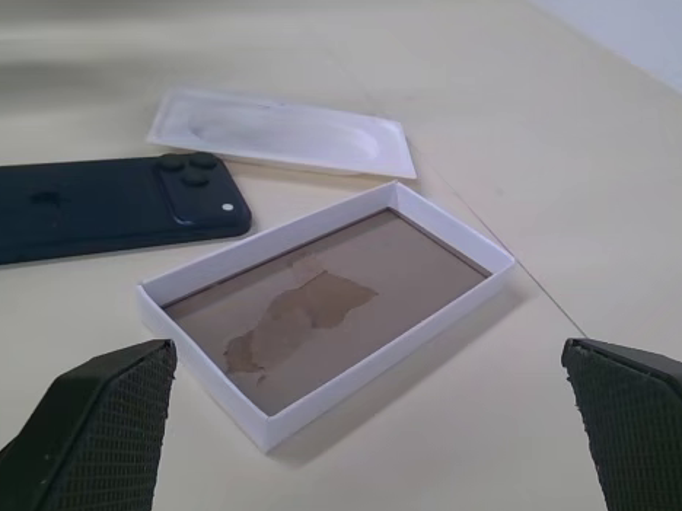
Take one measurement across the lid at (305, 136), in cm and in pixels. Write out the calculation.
True size ≈ 16.6 cm
Edges: (157, 115), (408, 151)
Size in the image = √((408 - 157)² + (151 - 115)²) = 254 px
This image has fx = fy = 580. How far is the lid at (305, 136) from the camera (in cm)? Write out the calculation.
Distance = focal length · true size / size in the image = 580 · 16.6 / 254 = 37.9 cm
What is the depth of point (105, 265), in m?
0.270
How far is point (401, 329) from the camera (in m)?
0.264
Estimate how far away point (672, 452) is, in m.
0.072
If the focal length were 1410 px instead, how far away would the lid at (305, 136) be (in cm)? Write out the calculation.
Distance = focal length · true size / size in the image = 1410 · 16.6 / 254 = 92.1 cm
